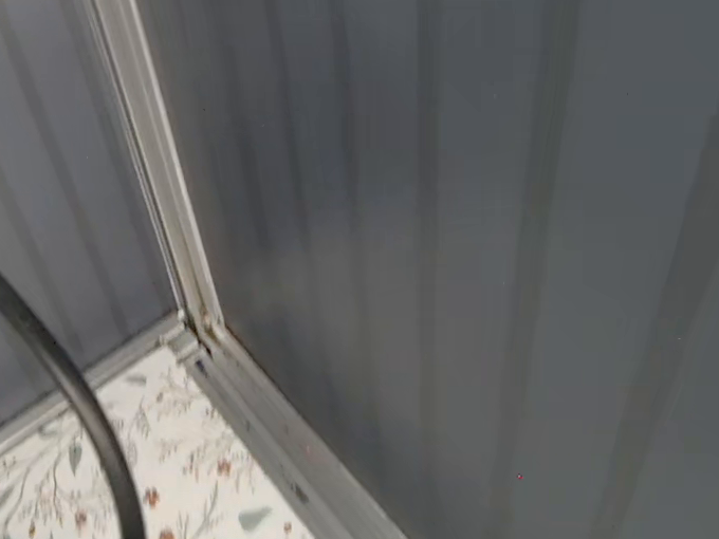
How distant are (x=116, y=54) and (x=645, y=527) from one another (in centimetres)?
46.5

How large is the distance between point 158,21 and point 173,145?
14.5cm

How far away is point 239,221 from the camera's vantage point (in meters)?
0.614

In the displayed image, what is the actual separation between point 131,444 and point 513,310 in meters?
0.473

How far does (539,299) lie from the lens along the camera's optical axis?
352 mm

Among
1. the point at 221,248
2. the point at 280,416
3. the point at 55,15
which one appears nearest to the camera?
the point at 55,15

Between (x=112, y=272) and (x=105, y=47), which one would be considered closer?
(x=105, y=47)

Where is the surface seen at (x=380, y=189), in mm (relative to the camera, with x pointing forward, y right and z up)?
(404, 7, 41)

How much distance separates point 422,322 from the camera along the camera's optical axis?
0.448 m

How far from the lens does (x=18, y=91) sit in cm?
54.5

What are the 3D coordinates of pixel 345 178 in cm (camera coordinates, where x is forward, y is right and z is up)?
(42.7, -1.2, 5.1)

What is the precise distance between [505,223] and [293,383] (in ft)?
1.451

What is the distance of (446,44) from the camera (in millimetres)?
304

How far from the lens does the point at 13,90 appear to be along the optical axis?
0.543 meters

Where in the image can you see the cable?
(40,344)

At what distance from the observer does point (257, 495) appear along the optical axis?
0.678 meters

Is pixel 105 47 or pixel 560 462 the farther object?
pixel 105 47

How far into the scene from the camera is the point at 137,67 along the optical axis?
1.927 feet
